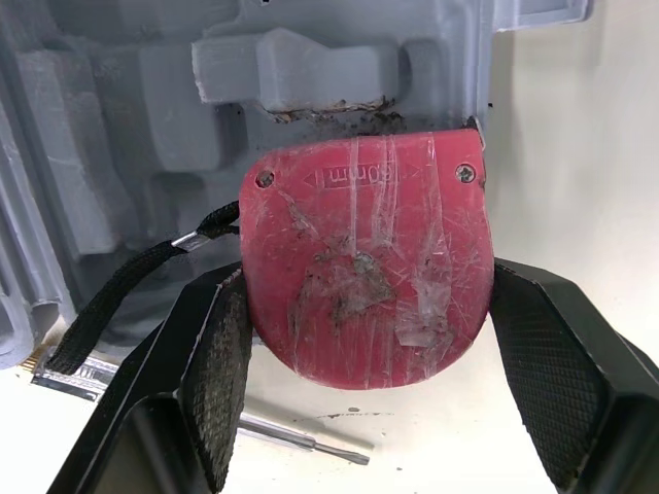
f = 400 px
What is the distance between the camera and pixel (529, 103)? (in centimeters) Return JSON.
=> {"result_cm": 10.9}
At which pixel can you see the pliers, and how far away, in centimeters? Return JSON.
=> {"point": null, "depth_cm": null}
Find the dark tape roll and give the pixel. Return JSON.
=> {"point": null}
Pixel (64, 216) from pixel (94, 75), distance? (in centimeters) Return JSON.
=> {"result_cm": 3.6}
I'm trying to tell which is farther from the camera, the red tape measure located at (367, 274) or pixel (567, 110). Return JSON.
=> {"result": "pixel (567, 110)"}
